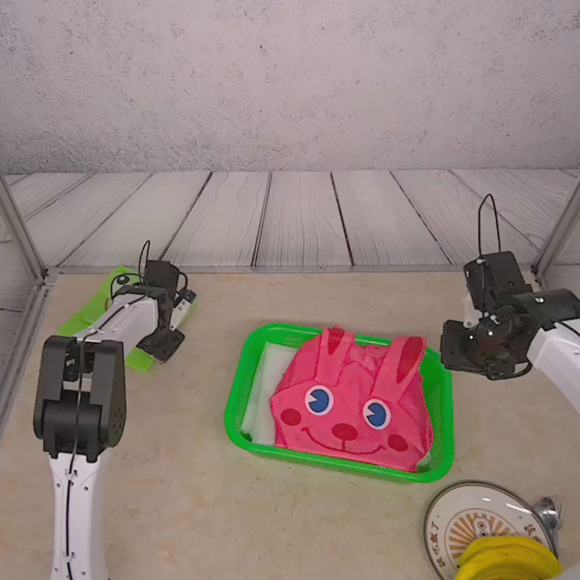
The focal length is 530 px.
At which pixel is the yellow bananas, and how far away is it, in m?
(490, 561), 0.750 m
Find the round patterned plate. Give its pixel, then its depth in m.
(464, 513), 0.863 m
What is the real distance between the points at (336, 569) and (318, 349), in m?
0.358
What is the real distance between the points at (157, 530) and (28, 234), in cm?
71.1
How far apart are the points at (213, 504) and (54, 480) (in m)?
0.329
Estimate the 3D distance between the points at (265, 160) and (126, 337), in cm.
51.9
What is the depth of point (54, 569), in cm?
64.4
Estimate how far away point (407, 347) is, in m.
0.951
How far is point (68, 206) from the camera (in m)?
1.144
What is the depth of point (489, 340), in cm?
67.5
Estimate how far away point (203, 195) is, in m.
1.123
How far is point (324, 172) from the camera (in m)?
1.085
